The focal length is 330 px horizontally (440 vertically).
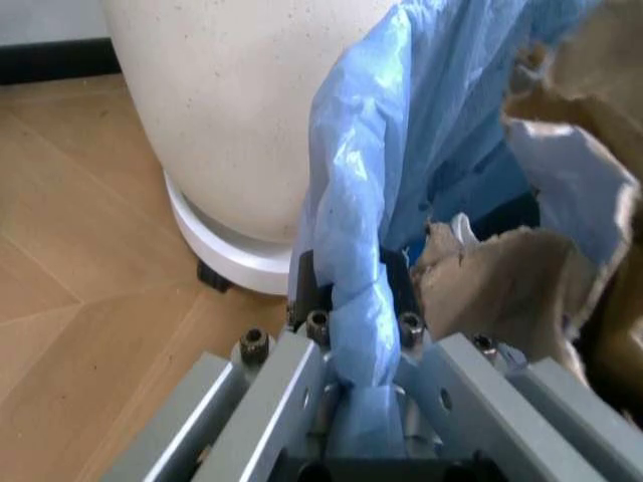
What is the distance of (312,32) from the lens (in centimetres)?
22.4

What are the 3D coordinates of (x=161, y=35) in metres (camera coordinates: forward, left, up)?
(0.248, 0.121, 0.119)

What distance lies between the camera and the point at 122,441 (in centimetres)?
41.4

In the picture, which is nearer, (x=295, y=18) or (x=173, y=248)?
(x=295, y=18)

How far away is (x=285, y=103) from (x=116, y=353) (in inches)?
15.20

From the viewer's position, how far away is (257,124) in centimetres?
27.4

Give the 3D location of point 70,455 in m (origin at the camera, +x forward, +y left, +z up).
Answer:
(0.401, 0.308, -0.198)

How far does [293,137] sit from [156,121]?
5.70 inches

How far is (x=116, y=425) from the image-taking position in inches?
16.58

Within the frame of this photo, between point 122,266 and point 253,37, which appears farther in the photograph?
point 122,266

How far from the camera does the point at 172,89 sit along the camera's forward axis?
10.87 inches

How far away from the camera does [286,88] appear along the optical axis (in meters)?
0.251

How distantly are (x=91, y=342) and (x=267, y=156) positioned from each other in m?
0.365

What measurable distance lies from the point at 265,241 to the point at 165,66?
0.682 feet

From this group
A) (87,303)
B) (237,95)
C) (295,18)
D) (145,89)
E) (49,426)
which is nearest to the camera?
(295,18)

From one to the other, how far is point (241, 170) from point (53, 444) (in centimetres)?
36.5

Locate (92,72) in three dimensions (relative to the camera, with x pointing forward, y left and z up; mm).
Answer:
(704, 493, 278)

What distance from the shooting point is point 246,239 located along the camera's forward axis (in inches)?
17.12

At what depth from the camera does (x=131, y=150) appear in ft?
2.061

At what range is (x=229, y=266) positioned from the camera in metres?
0.441

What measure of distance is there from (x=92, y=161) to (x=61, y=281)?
0.643 feet

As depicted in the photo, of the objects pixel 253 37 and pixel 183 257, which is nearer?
pixel 253 37

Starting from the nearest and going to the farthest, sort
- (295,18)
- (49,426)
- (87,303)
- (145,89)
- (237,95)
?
(295,18) → (237,95) → (145,89) → (49,426) → (87,303)
